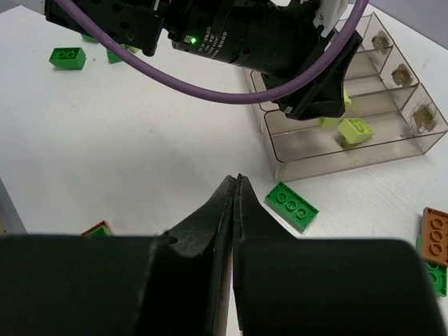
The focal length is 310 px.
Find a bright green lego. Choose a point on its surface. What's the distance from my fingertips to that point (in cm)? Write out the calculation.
Where the fingertips would meet: pixel (236, 183), depth ≈ 14.9 cm
Bright green lego: pixel (69, 58), depth ≈ 52.8 cm
Ahead = object depth - fingertip depth = 52.8 - 14.9 = 37.9 cm
Right of the fingertips ≈ -30.1 cm
Down from the fingertips ≈ -17.1 cm
Distance = √(ahead² + right² + down²) = √(37.9² + (-30.1)² + (-17.1)²) = 51.3 cm
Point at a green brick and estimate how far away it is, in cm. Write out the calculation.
Location: (282, 199)
Edges: (271, 190), (310, 222)
Size in the image = √((310 - 271)² + (222 - 190)²) = 50 px
Real size ≈ 6.4 cm
Distance from the camera = focal length · real size / size in the image = 310 · 6.4 / 50 = 39.7 cm
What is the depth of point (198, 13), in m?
0.227
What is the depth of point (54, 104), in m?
0.503
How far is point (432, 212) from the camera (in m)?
0.386
